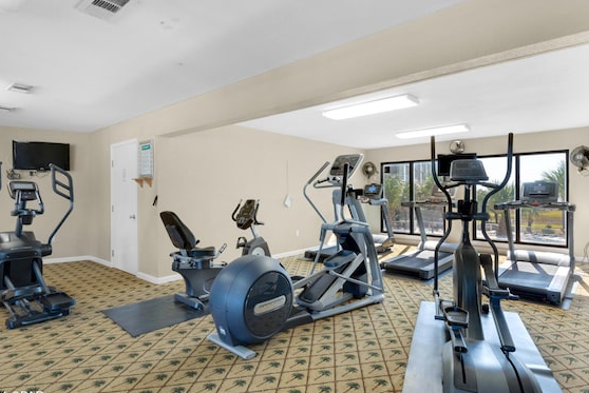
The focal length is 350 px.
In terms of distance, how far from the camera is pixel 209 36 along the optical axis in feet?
9.10

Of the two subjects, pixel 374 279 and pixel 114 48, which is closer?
pixel 114 48

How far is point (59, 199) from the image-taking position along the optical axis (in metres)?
6.84

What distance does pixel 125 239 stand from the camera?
6.00 metres

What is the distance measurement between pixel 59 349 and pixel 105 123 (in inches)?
169

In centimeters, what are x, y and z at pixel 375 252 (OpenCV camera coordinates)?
(103, 71, 435)

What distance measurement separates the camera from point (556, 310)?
387cm

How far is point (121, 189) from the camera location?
237 inches

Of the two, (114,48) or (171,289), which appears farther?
(171,289)

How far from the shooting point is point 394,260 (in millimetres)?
5907

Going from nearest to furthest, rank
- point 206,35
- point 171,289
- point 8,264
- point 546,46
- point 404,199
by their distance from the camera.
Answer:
point 546,46 → point 206,35 → point 8,264 → point 171,289 → point 404,199

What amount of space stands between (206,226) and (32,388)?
340 centimetres

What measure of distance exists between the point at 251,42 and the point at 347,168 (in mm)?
1786

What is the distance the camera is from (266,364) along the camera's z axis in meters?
2.77

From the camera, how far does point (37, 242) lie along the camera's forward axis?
13.6ft

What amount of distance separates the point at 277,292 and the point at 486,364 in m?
1.68

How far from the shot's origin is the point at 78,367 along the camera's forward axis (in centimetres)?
279

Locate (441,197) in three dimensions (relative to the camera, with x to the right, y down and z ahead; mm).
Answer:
(3122, 21, 7202)

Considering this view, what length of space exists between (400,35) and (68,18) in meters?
2.41

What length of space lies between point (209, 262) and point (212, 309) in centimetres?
130

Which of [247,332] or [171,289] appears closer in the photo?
[247,332]

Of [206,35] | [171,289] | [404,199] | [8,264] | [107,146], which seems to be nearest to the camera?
[206,35]

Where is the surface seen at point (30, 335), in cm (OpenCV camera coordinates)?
(-253, 134, 343)
